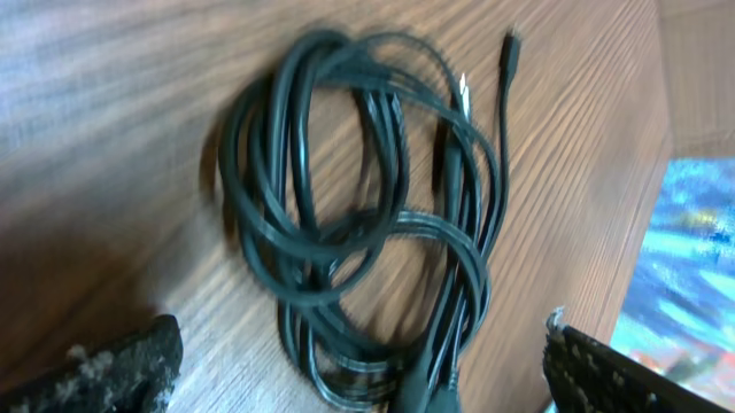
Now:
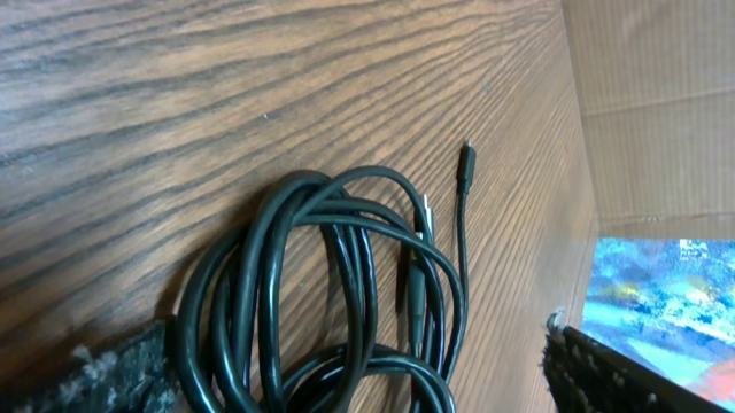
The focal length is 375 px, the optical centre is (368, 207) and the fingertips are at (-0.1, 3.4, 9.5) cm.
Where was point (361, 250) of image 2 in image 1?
[392, 118]
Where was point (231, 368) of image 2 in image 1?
[267, 188]
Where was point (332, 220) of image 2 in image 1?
[361, 84]
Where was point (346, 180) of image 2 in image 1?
[370, 44]
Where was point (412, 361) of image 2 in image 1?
[445, 229]
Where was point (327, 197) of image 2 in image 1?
[353, 58]
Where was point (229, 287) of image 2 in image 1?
[261, 119]
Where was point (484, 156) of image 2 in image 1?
[532, 48]
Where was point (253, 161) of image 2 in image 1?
[283, 26]
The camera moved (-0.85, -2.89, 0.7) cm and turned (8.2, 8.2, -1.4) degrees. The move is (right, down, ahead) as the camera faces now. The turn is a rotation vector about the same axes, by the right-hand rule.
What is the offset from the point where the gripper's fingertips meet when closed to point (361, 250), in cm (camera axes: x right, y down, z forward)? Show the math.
In image 1: (392, 118)
Lens distortion: small
Corrected for the turn = (392, 118) rotated by (-8.2, -8.2, 1.4) degrees = (340, 173)
Disparity in y = 173 - 250 = -77 px
Pixels from centre = 173 - 207 = -34 px
Depth = (focal length * move down - pixels from centre * move ahead) / disparity = (375 * (-2.89) - (-34) * 0.7) / (-77) = (-1083.75 - (-23.8)) / (-77) = -1059.95 / (-77) = 13.8 cm
Right of the camera = (x - centre x) * depth / focal length = (361 - 368) * 13.8 / 375 = -0.3 cm
Down from the camera = (y - centre y) * depth / focal length = (250 - 207) * 13.8 / 375 = 1.6 cm
From the fingertips = (right, down, depth) - fingertips = (-0.3, 1.6, 13.8) - (-0.1, 3.4, 9.5) = (-0.2, -1.8, 4.3) cm
Between the fingers? no
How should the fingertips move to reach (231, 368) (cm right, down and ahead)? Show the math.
In image 1: (267, 188)
Lens distortion: small
Corrected for the turn = (267, 188) rotated by (-8.2, -8.2, 1.4) degrees = (206, 239)
Disparity in y = 239 - 368 = -129 px
Pixels from centre = 239 - 207 = 32 px
Depth = (focal length * move down - pixels from centre * move ahead) / disparity = (375 * (-2.89) - 32 * 0.7) / (-129) = (-1083.75 - 22.4) / (-129) = -1106.15 / (-129) = 8.6 cm
Right of the camera = (x - centre x) * depth / focal length = (231 - 368) * 8.6 / 375 = -3.1 cm
Down from the camera = (y - centre y) * depth / focal length = (368 - 207) * 8.6 / 375 = 3.7 cm
From the fingertips = (right, down, depth) - fingertips = (-3.1, 3.7, 8.6) - (-0.1, 3.4, 9.5) = (-3.0, 0.3, -0.9) cm
Between the fingers? maybe
